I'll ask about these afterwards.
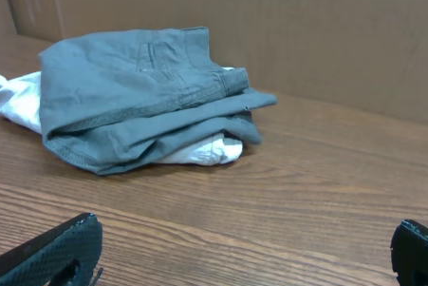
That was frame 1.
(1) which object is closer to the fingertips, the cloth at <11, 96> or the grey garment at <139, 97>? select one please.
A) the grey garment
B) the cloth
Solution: A)
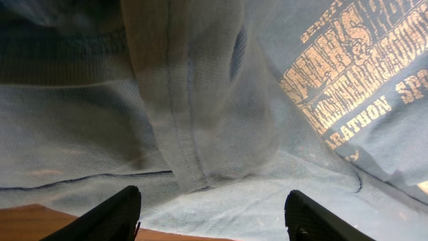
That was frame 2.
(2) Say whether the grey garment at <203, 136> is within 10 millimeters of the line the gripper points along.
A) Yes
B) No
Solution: B)
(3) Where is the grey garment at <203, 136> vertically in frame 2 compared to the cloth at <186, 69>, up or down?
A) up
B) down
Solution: B)
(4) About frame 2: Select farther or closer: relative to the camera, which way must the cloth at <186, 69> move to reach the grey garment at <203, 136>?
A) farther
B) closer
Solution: A)
